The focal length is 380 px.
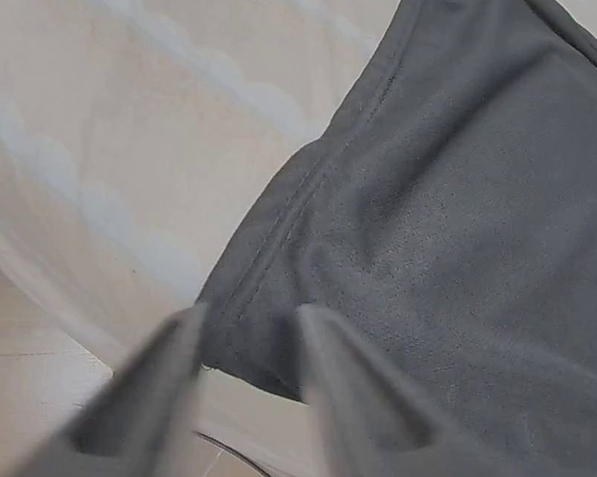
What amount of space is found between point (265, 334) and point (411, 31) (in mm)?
182

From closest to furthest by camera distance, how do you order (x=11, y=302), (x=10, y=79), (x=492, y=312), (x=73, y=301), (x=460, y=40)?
(x=10, y=79) < (x=492, y=312) < (x=73, y=301) < (x=460, y=40) < (x=11, y=302)

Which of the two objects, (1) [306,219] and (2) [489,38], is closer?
(1) [306,219]

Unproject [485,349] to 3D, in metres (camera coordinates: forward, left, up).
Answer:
(0.146, -0.071, -0.045)

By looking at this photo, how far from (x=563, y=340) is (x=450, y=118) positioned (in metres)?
0.118

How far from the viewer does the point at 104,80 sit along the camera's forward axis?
12.7 cm

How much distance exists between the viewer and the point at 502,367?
14.8cm

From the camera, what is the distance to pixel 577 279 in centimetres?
18.0

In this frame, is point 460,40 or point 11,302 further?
point 11,302

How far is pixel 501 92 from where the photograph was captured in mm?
208

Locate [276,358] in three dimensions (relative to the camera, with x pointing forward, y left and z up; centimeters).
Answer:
(12.6, 0.7, -3.9)

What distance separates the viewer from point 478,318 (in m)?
0.148

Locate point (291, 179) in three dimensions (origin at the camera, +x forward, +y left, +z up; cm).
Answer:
(14.2, 0.2, 2.1)

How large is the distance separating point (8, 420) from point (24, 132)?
462 millimetres

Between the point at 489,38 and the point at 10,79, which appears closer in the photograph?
the point at 10,79

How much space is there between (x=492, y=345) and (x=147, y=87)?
167 mm

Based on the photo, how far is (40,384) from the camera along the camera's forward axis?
423mm

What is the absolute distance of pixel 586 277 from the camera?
18.3cm

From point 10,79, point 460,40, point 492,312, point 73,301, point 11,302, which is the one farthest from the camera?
point 11,302

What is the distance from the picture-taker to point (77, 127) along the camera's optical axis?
0.396 ft

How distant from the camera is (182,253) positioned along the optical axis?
12.7cm

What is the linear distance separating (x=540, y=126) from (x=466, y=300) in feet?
0.460

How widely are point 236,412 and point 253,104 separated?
133 mm
